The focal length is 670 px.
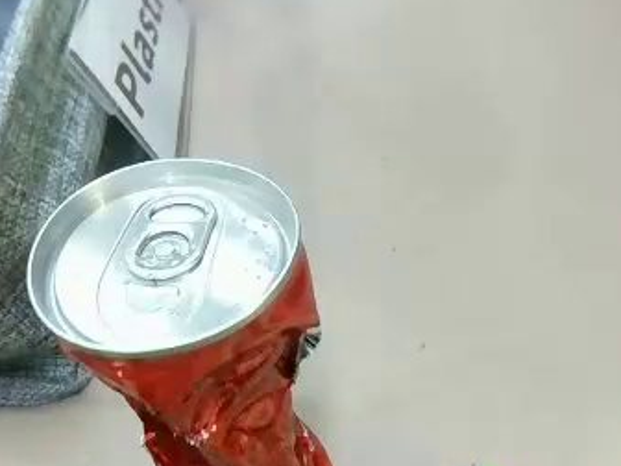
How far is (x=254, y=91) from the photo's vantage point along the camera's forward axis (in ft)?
1.030

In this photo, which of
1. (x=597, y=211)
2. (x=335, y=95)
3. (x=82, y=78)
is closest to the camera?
(x=82, y=78)

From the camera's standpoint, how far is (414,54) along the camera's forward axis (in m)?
0.329

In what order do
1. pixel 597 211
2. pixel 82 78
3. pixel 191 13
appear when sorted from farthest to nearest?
pixel 191 13 > pixel 597 211 > pixel 82 78

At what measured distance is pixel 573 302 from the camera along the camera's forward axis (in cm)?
24.9

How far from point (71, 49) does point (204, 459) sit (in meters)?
0.148

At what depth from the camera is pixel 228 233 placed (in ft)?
0.401

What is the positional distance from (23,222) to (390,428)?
13.8 cm

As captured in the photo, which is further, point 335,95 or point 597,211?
point 335,95

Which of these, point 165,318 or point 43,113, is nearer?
point 165,318

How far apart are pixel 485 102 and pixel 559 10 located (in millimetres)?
101

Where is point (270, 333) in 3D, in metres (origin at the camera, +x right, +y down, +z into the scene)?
(-0.007, 0.018, 0.117)

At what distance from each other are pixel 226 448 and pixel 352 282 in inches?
5.13

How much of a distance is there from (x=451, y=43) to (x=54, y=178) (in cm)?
21.8

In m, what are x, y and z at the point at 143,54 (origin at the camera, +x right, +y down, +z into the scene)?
(-0.069, -0.076, 0.271)

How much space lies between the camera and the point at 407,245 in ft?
0.866

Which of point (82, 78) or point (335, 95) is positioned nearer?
point (82, 78)

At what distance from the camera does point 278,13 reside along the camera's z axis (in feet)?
1.143

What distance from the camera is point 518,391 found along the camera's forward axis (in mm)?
229

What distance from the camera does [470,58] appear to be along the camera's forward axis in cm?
32.8

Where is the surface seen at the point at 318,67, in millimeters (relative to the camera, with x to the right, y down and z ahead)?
(5, -82, 323)

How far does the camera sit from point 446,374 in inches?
9.16

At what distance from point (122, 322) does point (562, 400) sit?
17.6 centimetres
